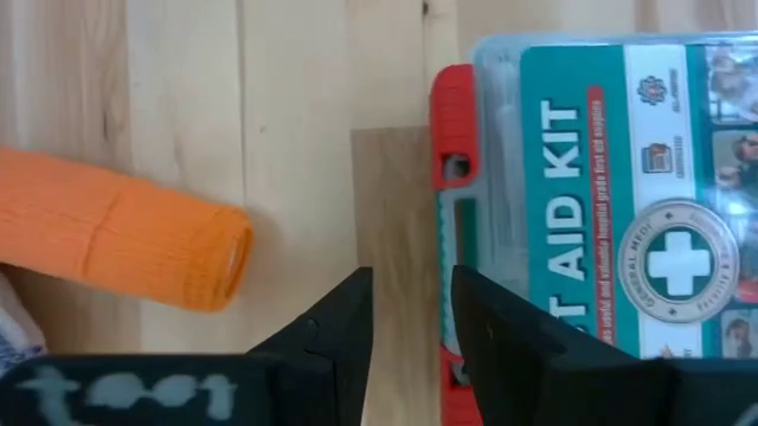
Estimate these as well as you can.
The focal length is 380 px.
The gripper is lined up with the orange tube @ (111, 232) once it moves 92 millimeters to the left and 11 millimeters up.
In the pointing direction, the distance still to close between the jaws and the orange tube @ (111, 232) is 10 millimeters.
